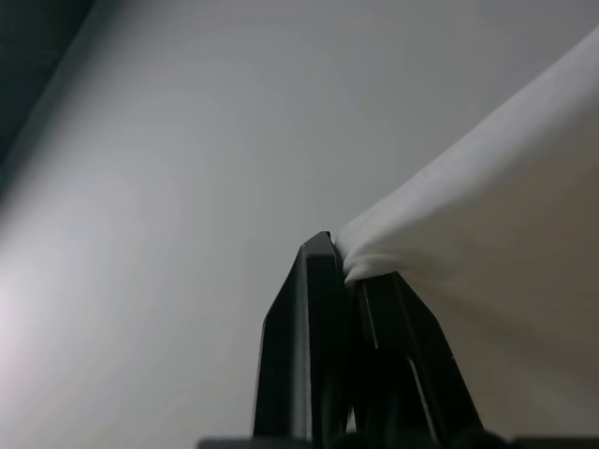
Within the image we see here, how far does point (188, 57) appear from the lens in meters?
0.866

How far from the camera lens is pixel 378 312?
0.216 feet

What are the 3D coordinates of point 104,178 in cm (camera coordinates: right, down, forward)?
(-46.9, -11.5, 88.4)

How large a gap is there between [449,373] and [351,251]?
29 mm

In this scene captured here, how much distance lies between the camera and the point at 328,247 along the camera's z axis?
3.09 inches

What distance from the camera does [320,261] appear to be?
0.074 metres

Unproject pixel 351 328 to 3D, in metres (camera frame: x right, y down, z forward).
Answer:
(0.010, 0.019, 0.065)

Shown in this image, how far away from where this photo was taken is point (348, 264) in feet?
0.243

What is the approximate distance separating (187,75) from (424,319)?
908 mm

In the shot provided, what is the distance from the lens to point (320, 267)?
2.89 inches

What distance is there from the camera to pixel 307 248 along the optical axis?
79 mm

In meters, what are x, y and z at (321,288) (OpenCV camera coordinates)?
(0.004, 0.012, 0.069)

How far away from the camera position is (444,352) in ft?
0.209

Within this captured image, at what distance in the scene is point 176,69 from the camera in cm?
87.3

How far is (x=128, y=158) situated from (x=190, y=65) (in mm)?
264
